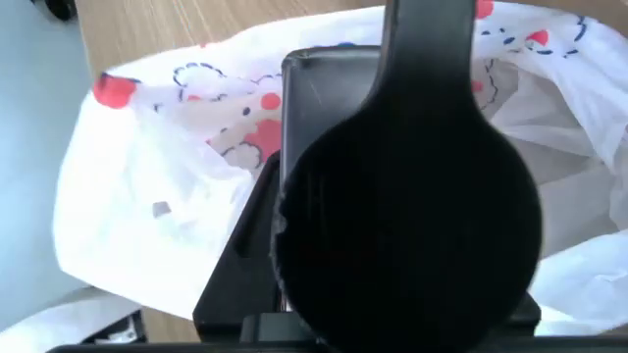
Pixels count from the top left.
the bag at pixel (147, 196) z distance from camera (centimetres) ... 19.3
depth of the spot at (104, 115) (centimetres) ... 18.9
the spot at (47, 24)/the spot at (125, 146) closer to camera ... spot at (125, 146)
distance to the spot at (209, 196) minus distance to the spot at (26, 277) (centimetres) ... -74.9
